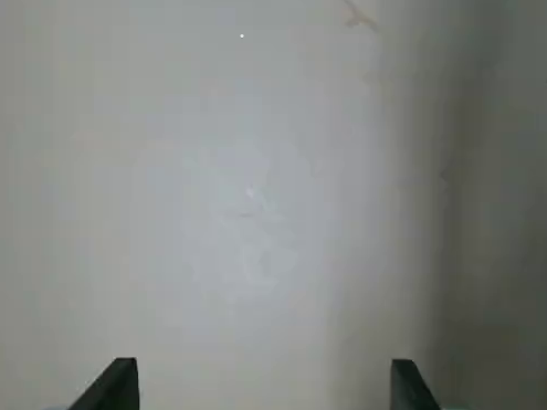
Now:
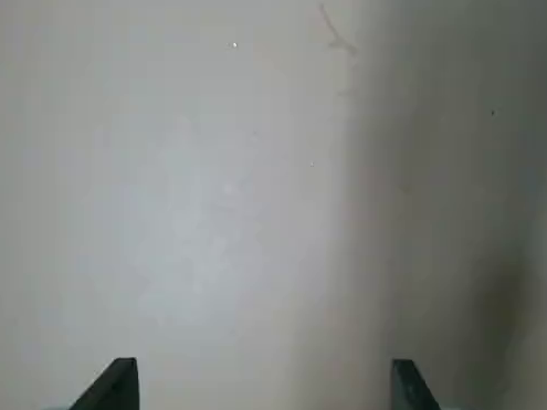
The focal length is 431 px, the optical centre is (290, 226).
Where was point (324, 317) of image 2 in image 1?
[366, 322]
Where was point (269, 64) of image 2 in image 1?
[282, 54]
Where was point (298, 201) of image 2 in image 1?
[328, 201]
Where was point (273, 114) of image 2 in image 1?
[292, 108]
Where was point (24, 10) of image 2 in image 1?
[26, 28]
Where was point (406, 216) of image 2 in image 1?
[450, 208]
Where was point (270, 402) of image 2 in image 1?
out of view
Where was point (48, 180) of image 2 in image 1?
[71, 200]
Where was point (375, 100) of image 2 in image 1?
[405, 80]
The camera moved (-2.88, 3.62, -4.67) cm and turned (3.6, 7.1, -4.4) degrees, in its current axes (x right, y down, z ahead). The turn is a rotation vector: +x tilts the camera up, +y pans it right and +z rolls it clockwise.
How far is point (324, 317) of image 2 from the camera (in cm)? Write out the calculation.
In image 1: (366, 322)
Lens distortion: small
With the camera's turn undone = (366, 322) rotated by (-3.6, -7.1, 4.4) degrees = (304, 353)
Parallax in y = 353 - 317 = 36 px
Pixels from centre = 353 - 226 = 127 px
Depth = (focal length · move down - pixels from centre · move ahead) / parallax = (431 · 3.62 - 127 · (-4.67)) / 36 = (1560.22 - (-593.09)) / 36 = 2153.31 / 36 = 59.8 cm
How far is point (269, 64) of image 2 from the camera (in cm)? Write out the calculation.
In image 1: (282, 54)
Lens distortion: small
With the camera's turn undone = (282, 54) rotated by (-3.6, -7.1, 4.4) degrees = (241, 81)
Parallax in x = 241 - 269 = -28 px
Pixels from centre = 241 - 290 = -49 px
Depth = (focal length · move right - pixels from centre · move ahead) / parallax = (431 · (-2.88) - (-49) · (-4.67)) / (-28) = (-1241.28 - 228.83) / (-28) = -1470.11 / (-28) = 52.5 cm
